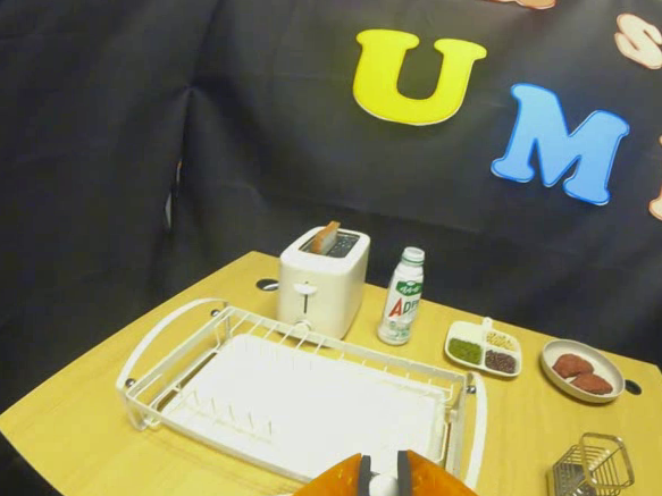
### The toaster @ [324, 280] or the wooden table @ [131, 456]: which one is farther away from the camera?
Options: the wooden table | the toaster
the toaster

### Check which of the point at [162, 112] and the point at [493, 487] is farther from the camera.
Options: the point at [493, 487] | the point at [162, 112]
the point at [162, 112]

### Check whether the distance from the camera to the bottle @ [402, 295] is below 60 inches.
Options: No | Yes
Yes

### What's the camera depth reading for the divided dish @ [484, 347]?
Options: 14 inches | 25 inches | 8 inches | 5 inches
25 inches

### What's the z-distance of the point at [172, 75] from the camera?
Options: 23 inches | 34 inches
34 inches

### Does the gap between the lens and the point at [232, 343] exceed 50 inches?
Options: No | Yes
No

